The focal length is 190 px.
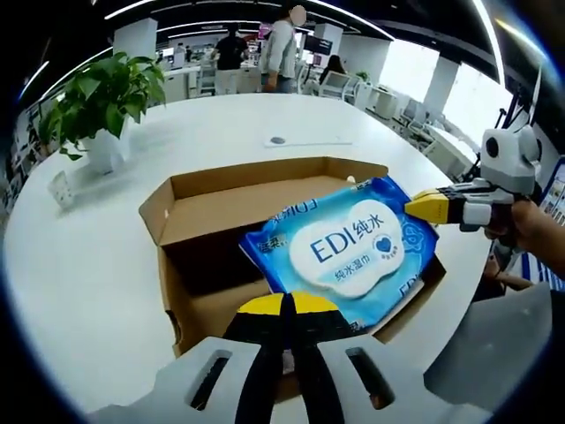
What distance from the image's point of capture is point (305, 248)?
142mm

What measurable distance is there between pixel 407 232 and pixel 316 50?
13.284 feet

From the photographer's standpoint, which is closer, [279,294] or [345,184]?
[279,294]

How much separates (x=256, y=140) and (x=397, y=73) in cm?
571.5

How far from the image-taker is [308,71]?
296.3cm

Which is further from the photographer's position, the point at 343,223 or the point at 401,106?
the point at 401,106

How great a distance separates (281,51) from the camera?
118.5 cm

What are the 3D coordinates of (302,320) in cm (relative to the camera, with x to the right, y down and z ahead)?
(0.6, 5.1, 7.6)

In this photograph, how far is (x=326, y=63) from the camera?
2.96 metres

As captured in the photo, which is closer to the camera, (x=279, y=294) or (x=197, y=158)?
(x=279, y=294)

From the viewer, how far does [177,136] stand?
0.45 meters

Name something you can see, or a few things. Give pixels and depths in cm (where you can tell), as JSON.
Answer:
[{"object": "wipes pack", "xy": [353, 252], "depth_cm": 14.1}, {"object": "open shoe box", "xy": [194, 265], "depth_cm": 17.4}, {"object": "smooth white worktop", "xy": [79, 265]}]

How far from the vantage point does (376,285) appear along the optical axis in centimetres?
12.9

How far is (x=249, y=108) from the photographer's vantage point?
2.141 feet

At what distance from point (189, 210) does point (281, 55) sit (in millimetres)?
1679

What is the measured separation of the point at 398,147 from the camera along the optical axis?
0.65m

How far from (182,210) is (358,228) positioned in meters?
0.21

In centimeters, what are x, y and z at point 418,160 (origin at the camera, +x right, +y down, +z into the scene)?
(53.6, -20.5, 61.2)
